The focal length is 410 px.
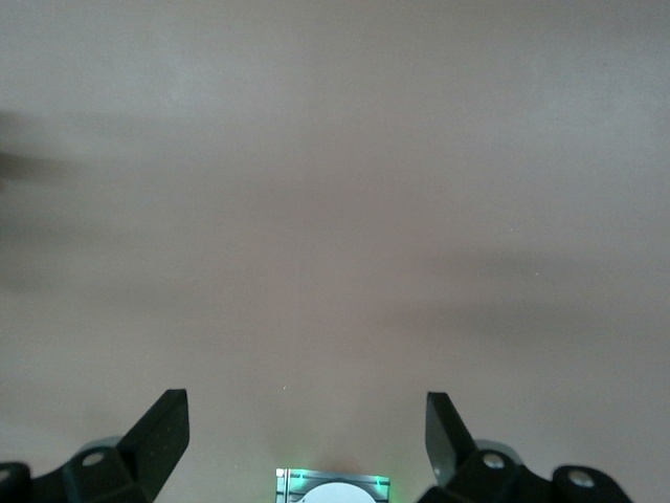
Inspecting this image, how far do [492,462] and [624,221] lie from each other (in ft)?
1.969

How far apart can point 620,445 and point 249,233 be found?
686 millimetres

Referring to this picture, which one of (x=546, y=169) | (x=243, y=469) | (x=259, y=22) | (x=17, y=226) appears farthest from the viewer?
(x=243, y=469)

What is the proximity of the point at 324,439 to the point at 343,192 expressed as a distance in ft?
1.345

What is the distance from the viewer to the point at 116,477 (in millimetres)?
100

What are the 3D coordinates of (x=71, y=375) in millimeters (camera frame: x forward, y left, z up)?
(658, 437, -201)

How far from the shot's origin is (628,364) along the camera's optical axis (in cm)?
62.1

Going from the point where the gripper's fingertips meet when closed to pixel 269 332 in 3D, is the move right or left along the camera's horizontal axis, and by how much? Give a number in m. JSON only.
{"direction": "left", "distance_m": 0.095}

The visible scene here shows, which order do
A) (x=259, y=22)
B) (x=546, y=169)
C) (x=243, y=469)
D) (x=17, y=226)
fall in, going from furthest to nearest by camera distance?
1. (x=243, y=469)
2. (x=17, y=226)
3. (x=546, y=169)
4. (x=259, y=22)

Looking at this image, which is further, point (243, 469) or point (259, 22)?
point (243, 469)

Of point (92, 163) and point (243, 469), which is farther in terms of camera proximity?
point (243, 469)

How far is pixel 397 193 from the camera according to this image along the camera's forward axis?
0.569m

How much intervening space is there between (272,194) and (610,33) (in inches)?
19.11

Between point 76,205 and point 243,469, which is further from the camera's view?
point 243,469

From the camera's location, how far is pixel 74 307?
62.9 cm

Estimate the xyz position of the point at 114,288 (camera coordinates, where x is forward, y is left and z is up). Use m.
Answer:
(0.619, 0.343, -0.055)

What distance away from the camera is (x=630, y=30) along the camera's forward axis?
0.509m

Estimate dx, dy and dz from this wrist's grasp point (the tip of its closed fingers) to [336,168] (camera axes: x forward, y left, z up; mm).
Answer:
(399, -9, 178)

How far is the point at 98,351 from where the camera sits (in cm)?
64.6

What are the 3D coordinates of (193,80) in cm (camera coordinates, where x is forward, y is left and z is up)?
(54.0, 19.4, 23.2)

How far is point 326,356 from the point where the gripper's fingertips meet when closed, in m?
0.482

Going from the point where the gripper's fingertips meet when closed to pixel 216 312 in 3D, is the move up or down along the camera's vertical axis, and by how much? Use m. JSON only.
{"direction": "down", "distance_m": 0.032}

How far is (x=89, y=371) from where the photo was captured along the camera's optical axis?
656 mm

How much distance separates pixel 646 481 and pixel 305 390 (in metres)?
0.588

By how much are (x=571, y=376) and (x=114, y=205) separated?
74.0cm

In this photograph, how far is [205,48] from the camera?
530 millimetres

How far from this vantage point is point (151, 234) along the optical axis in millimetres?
595
